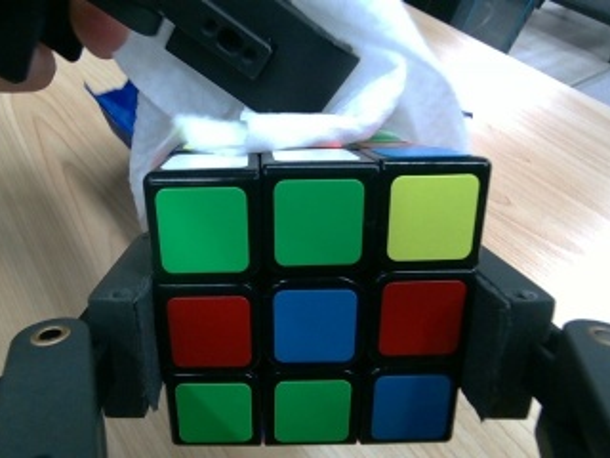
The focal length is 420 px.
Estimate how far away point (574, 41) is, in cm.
272.4
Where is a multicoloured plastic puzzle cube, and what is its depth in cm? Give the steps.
Pixel: (315, 243)
Edge pixels: (155, 297), (471, 291)
Apparent size = √((471 − 155)² + (297 − 291)²) = 316 px
Actual size ≈ 5.8 cm
Depth = focal length × actual size ÷ apparent size = 420 × 5.8 ÷ 316 = 7.7 cm
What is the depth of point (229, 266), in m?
0.073
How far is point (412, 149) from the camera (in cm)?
7.8
